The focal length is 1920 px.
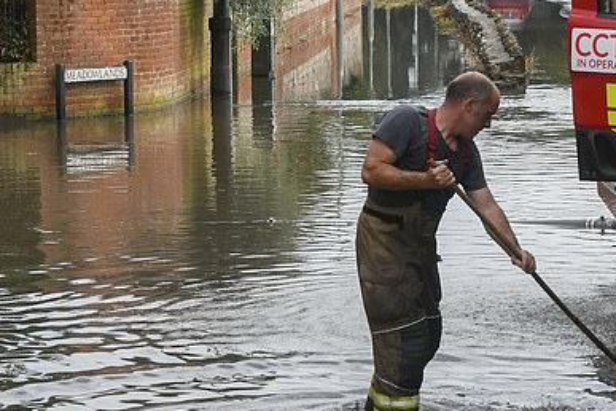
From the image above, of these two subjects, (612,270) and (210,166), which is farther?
(210,166)

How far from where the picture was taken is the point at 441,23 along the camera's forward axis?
199 ft

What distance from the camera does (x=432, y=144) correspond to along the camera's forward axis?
8.64m

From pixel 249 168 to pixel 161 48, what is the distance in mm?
8508

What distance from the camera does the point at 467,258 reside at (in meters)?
14.1

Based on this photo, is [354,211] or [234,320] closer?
[234,320]

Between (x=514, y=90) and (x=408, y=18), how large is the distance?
37.7 metres

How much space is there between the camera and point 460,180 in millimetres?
8783

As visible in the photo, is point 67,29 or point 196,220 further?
point 67,29

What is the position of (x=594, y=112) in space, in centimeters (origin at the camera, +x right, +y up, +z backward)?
(123, 40, -823)

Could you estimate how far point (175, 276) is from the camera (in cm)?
1338

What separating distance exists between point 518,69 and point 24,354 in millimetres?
21100

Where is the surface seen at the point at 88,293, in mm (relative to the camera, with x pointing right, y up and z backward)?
(-1443, -580, -12713)

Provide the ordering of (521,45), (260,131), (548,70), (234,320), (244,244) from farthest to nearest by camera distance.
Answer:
(521,45), (548,70), (260,131), (244,244), (234,320)

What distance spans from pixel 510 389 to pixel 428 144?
1.73 meters

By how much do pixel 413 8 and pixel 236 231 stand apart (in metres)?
59.9

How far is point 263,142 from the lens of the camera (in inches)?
925

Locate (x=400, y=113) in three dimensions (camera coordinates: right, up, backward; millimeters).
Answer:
(418, 415, -8687)

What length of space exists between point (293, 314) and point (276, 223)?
4139 millimetres

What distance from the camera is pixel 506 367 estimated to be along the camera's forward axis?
407 inches

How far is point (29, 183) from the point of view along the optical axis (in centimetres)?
1890

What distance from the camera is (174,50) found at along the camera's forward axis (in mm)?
29250

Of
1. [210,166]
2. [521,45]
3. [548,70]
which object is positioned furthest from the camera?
[521,45]
